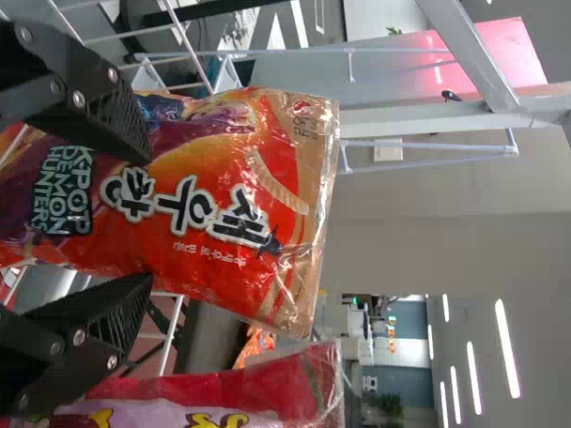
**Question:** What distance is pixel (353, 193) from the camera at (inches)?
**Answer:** Estimated at 58.4 in.

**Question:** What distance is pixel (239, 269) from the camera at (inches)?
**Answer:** Estimated at 5.9 in.

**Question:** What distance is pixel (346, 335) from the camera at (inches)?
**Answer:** Estimated at 261.1 in.

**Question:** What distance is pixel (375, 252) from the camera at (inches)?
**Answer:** Estimated at 63.1 in.

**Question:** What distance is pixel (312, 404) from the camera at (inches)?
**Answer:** Estimated at 6.1 in.

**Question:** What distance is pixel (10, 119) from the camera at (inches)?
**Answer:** Estimated at 3.7 in.

